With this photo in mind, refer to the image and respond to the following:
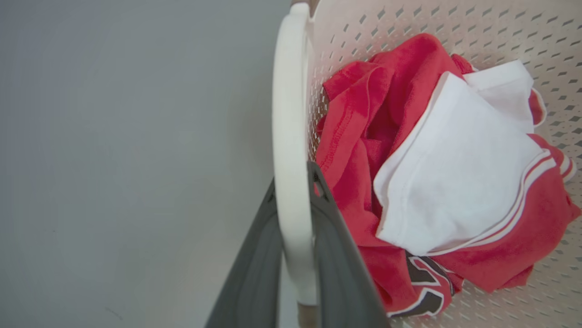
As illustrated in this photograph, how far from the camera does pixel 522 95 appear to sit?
14.9 cm

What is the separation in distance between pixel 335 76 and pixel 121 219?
0.201 meters

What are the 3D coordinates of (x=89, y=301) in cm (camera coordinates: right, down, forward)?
(-16.2, 11.8, 16.5)

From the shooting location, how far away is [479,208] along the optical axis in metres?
0.133

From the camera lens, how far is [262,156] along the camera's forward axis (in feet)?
0.628

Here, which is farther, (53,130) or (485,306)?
(53,130)

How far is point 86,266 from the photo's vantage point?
169 millimetres

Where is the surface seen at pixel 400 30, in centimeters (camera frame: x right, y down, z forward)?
(7.3, -8.3, 14.3)

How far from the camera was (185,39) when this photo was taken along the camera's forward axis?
0.202 m

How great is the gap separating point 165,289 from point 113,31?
9.26 inches

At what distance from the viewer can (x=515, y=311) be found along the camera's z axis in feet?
0.454

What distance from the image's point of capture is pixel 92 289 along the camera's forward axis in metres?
0.167

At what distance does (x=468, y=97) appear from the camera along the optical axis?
0.126 m

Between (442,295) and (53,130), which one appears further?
(53,130)

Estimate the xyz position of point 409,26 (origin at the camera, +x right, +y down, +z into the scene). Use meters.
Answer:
(0.079, -0.085, 0.142)

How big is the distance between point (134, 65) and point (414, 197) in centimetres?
24.9

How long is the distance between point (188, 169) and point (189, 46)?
11.4cm

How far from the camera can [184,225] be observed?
7.05 inches

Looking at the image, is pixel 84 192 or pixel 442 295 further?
pixel 84 192

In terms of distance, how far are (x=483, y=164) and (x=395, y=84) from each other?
0.075 meters

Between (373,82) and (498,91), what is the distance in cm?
9.9
